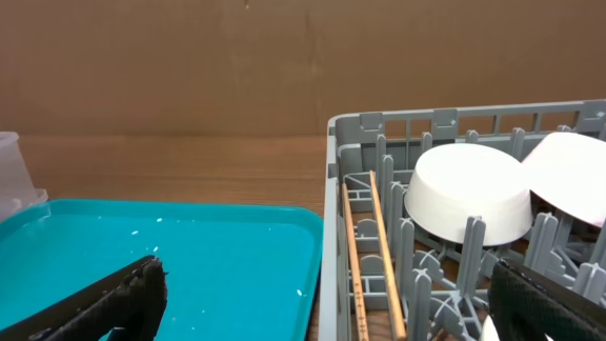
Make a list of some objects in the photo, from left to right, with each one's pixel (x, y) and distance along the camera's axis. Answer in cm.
wooden chopstick: [360, 306], 27.2 cm
wooden chopstick: [395, 305], 25.4 cm
white bowl: [451, 184], 29.3 cm

